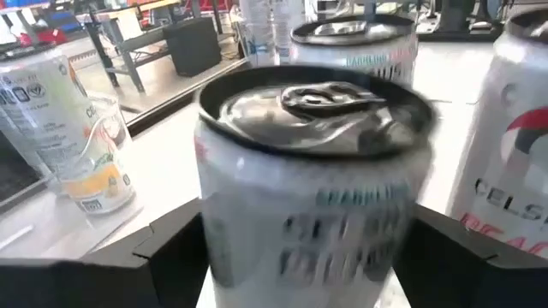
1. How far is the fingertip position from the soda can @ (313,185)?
Estimated at 55 mm.
